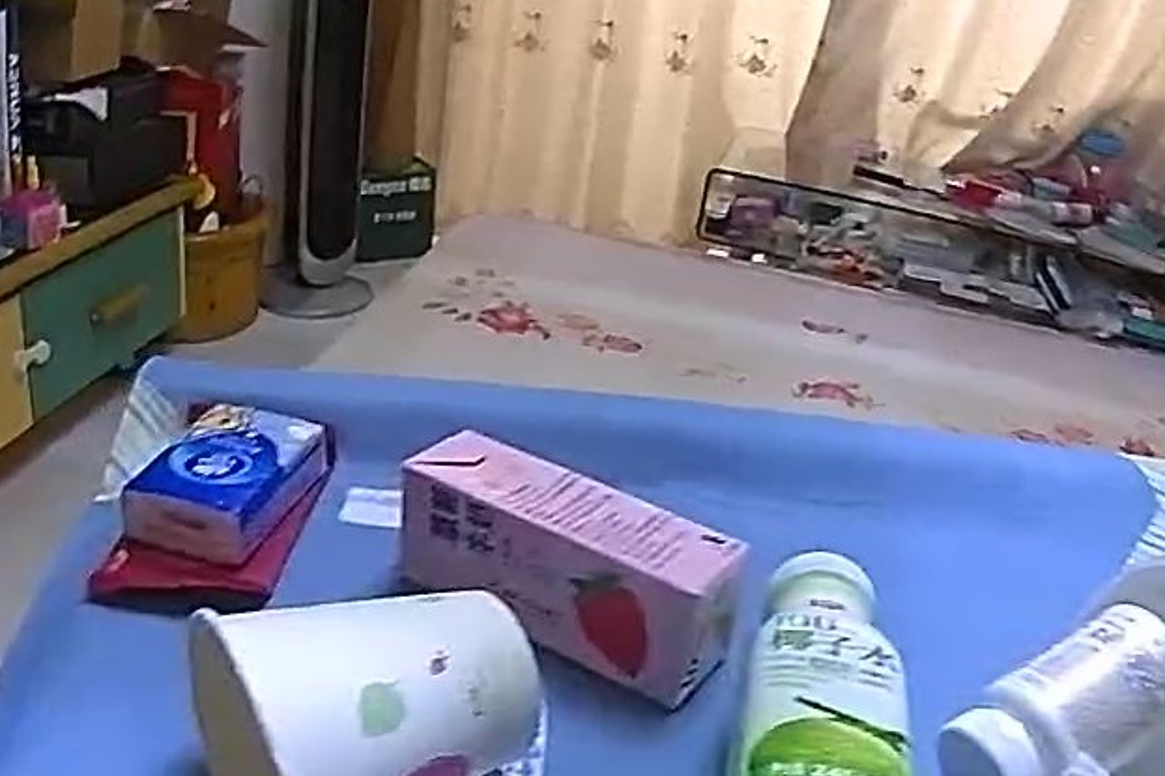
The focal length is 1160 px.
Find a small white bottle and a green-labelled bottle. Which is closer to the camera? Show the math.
Small white bottle: pixel (1053, 722), depth ≈ 33.2 cm
Green-labelled bottle: pixel (816, 758), depth ≈ 29.0 cm
Comparison: 29.0 < 33.2
Closer: green-labelled bottle
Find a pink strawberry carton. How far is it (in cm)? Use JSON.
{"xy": [569, 560], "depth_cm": 38.2}
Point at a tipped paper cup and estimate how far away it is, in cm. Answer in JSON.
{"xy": [350, 722], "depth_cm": 29.0}
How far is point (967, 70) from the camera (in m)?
2.618
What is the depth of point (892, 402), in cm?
196.0
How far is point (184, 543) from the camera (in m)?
0.410
